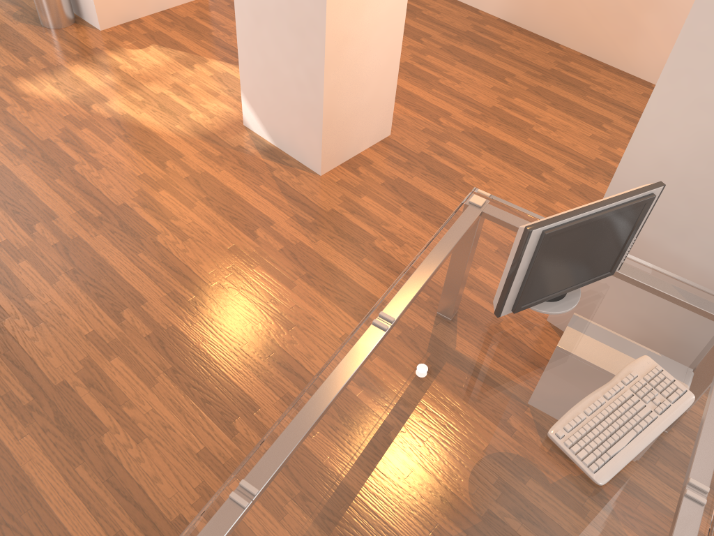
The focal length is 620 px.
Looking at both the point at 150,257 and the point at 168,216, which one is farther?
the point at 168,216

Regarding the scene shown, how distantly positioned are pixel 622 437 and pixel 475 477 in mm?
453

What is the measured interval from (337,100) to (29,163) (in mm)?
1799

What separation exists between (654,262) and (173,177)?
2.53 m

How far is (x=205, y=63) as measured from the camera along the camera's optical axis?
444 cm

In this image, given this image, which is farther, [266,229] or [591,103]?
[591,103]

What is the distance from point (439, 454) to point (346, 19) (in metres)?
2.25

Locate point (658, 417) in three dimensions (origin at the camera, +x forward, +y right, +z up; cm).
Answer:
(176, 86, -43)

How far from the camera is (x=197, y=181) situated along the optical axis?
3.53 metres

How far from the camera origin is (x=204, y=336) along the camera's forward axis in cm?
279

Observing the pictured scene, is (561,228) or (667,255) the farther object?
(667,255)

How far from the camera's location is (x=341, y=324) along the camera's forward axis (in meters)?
2.89

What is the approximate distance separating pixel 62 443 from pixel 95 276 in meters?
0.88

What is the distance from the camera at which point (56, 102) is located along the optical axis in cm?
397

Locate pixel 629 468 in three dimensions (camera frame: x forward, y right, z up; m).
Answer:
(1.67, 0.73, -0.54)

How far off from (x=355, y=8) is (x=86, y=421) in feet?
7.43

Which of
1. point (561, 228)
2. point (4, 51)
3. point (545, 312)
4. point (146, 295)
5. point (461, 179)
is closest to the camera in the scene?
point (561, 228)

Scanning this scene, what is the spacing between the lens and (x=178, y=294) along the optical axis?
2.95m

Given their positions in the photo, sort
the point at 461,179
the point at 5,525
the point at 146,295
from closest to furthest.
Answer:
1. the point at 5,525
2. the point at 146,295
3. the point at 461,179

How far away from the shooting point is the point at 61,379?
2587 millimetres

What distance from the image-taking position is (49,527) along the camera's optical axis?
2.18 metres

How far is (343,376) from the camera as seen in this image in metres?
1.81

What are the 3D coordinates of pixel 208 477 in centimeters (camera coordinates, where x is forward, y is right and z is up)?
(234, -56, -79)
